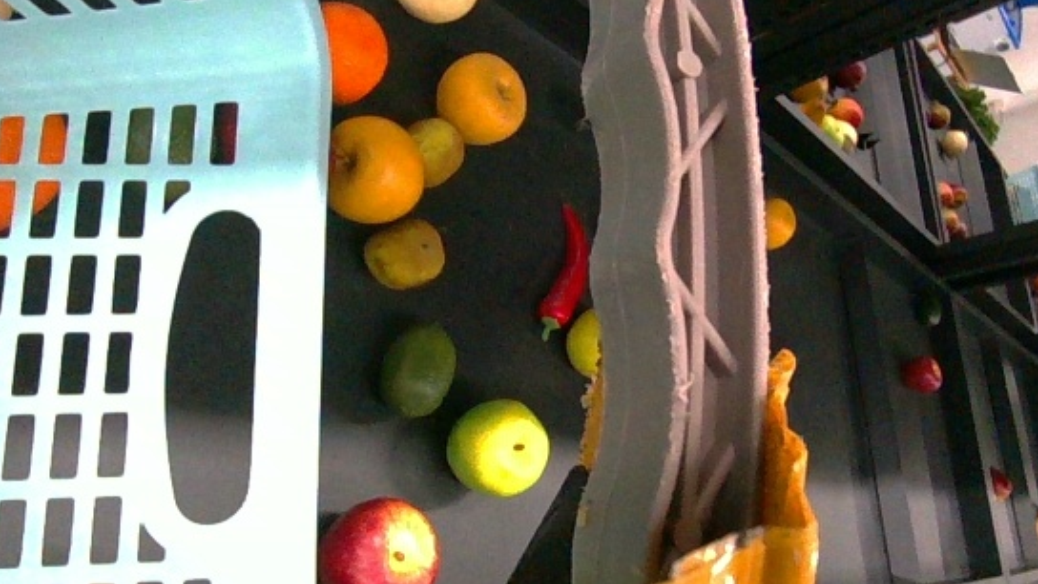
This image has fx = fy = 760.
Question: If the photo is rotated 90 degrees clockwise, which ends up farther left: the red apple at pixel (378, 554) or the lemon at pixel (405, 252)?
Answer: The red apple

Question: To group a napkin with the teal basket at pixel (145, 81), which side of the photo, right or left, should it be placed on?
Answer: Left

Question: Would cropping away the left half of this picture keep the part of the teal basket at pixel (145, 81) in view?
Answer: No

